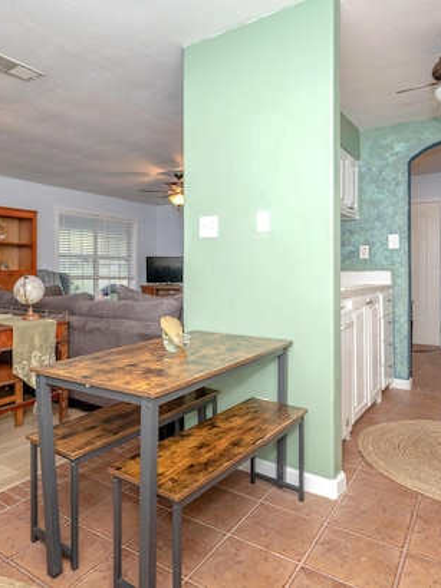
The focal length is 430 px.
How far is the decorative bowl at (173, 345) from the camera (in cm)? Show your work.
Opposite edges: (162, 343), (190, 343)
Real size ≈ 12.6 cm
Size in pixels = 190 − 162 = 28 px
Distance = focal length × real size ÷ size in pixels = 430 × 12.6 ÷ 28 = 193.5 cm
